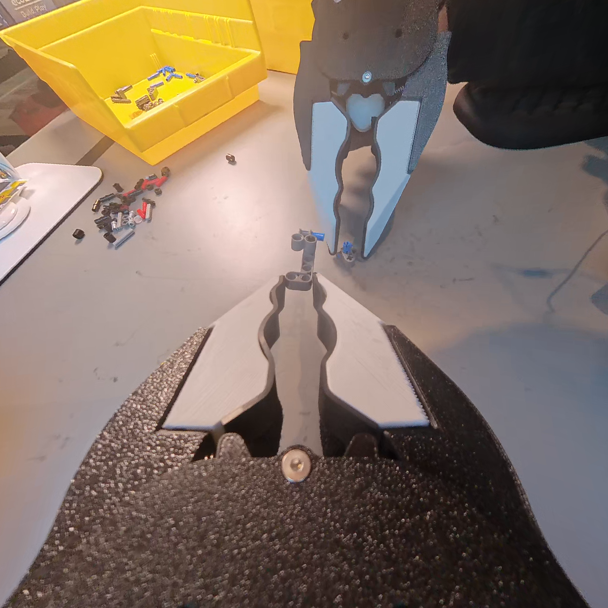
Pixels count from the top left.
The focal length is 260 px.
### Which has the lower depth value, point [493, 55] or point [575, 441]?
point [575, 441]

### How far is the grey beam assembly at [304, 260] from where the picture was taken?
15.4 cm

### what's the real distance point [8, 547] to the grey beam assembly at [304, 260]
23.4 cm

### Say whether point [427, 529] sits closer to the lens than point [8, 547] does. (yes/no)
yes

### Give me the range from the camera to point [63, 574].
4.1 cm

